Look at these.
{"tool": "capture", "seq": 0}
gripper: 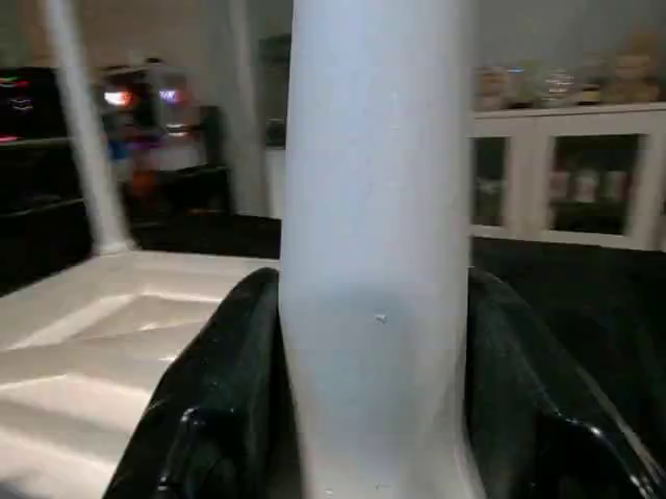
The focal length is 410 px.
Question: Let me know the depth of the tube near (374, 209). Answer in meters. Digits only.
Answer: 0.080

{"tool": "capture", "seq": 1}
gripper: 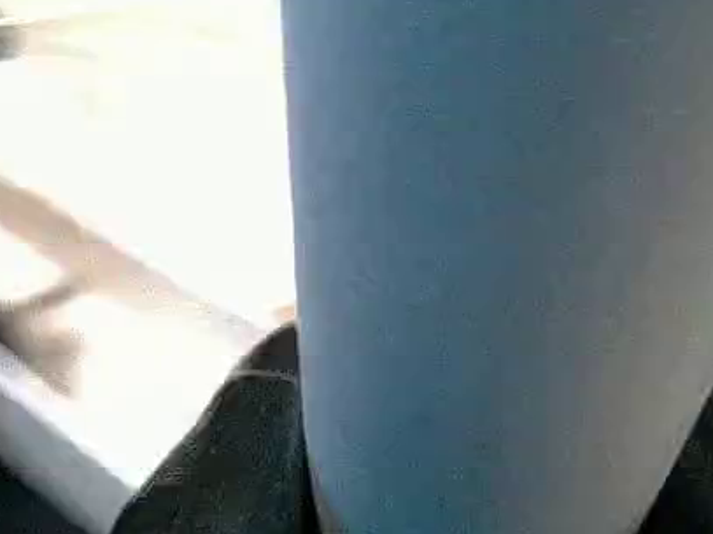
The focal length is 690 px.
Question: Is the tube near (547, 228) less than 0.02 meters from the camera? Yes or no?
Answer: no

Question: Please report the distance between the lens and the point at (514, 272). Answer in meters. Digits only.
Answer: 0.051

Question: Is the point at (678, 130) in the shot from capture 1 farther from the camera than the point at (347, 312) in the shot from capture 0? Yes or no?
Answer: no

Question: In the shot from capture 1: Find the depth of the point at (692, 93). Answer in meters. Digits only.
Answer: 0.043

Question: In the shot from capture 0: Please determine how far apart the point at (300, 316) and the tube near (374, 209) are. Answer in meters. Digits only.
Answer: 0.026

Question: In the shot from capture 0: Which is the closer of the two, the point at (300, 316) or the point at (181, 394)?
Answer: point at (181, 394)

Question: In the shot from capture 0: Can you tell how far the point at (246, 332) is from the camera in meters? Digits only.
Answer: 0.074

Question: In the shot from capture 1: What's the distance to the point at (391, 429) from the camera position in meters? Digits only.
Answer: 0.062

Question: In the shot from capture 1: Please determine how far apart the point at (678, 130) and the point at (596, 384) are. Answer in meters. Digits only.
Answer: 0.022

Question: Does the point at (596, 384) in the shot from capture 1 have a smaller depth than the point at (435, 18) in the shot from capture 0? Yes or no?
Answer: yes

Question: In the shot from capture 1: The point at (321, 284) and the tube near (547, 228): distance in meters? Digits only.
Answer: 0.022

